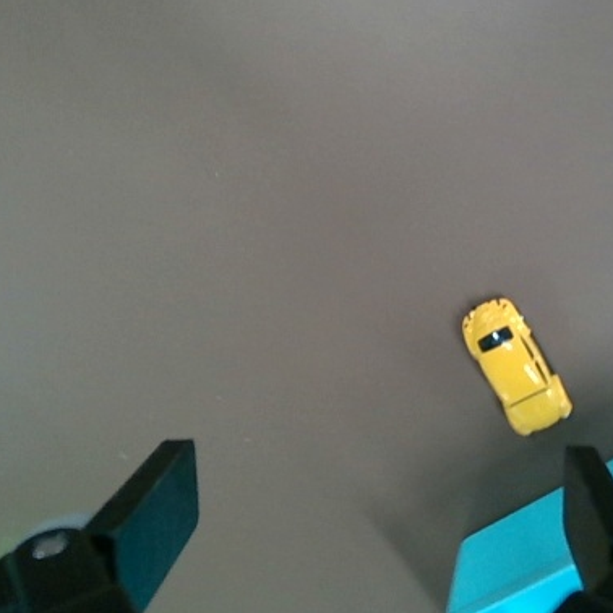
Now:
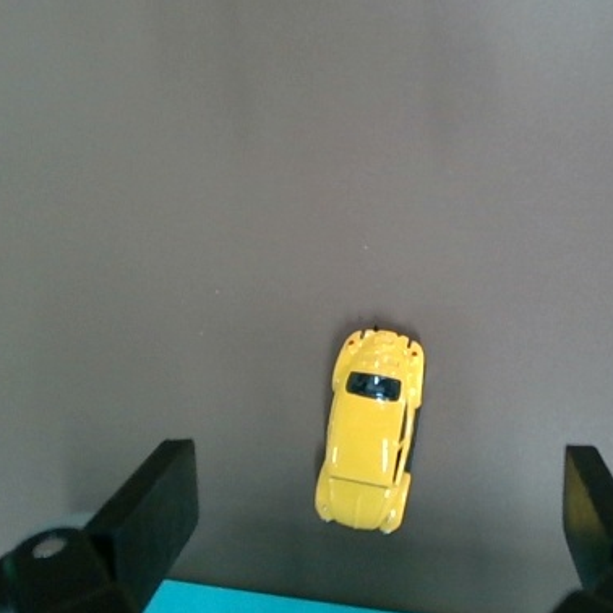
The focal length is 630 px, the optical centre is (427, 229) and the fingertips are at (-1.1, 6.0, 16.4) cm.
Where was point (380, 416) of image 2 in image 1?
[511, 353]
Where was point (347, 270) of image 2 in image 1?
[433, 287]
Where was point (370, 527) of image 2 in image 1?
[556, 420]
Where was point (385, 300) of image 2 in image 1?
[467, 289]
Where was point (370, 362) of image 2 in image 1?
[484, 328]
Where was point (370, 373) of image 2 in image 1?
[489, 334]
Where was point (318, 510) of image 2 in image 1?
[519, 432]
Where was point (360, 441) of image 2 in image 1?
[511, 375]
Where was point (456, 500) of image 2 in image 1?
[597, 367]
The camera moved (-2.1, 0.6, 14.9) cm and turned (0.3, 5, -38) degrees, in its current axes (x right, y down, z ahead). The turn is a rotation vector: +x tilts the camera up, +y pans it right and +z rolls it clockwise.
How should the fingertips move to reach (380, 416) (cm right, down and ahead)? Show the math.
In image 1: (511, 353)
Lens distortion: small
With the camera's turn undone = (511, 353) rotated by (-0.3, -5, 38) degrees = (365, 364)
Parallax in y = 364 - 416 = -52 px
Pixels from centre = 364 - 229 = 135 px
Depth = (focal length × move down - pixels from centre × move ahead) / parallax = (630 × 0.6 - 135 × 14.9) / (-52) = (378 - 2011.5) / (-52) = -1633.5 / (-52) = 31.4 cm
Right of the camera = (x - centre x) × depth / focal length = (380 - 427) × 31.4 / 630 = -2.3 cm
Down from the camera = (y - centre y) × depth / focal length = (416 - 229) × 31.4 / 630 = 9.3 cm
From the fingertips = (right, down, depth) - fingertips = (-2.3, 9.3, 31.4) - (-1.1, 6.0, 16.4) = (-1.2, 3.3, 15.0) cm
Between the fingers? no
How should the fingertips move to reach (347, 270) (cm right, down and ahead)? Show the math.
In image 1: (433, 287)
Lens distortion: small
With the camera's turn undone = (433, 287) rotated by (-0.3, -5, 38) degrees = (344, 264)
Parallax in y = 264 - 270 = -6 px, too small to triangulate
Estimated depth ≈ 33.0 cm
Right of the camera = (x - centre x) × depth / focal length = (347 - 427) × 33.0 / 630 = -4.2 cm
Down from the camera = (y - centre y) × depth / focal length = (270 - 229) × 33.0 / 630 = 2.1 cm
From the fingertips = (right, down, depth) - fingertips = (-4.2, 2.1, 33.0) - (-1.1, 6.0, 16.4) = (-3.1, -3.9, 16.6) cm
Between the fingers? no
